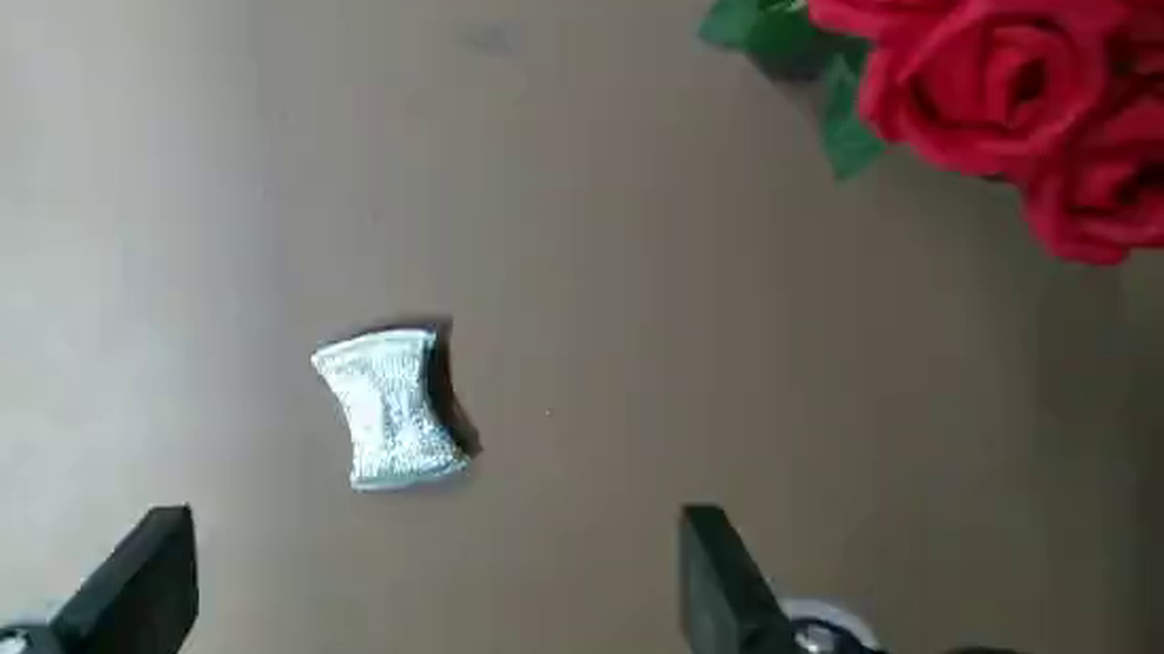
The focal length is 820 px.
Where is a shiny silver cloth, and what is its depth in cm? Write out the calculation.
Position in the image: (375, 371)
Endpoints: (370, 333), (409, 485)
Size in pixels = sqrt((409 - 370)^2 + (485 - 333)^2) = 157 px
True size: about 12.0 cm
Distance from the camera = focal length * true size / size in pixels = 820 * 12.0 / 157 = 62.7 cm
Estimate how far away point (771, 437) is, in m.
0.63
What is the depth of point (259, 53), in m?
0.60
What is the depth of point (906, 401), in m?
0.62
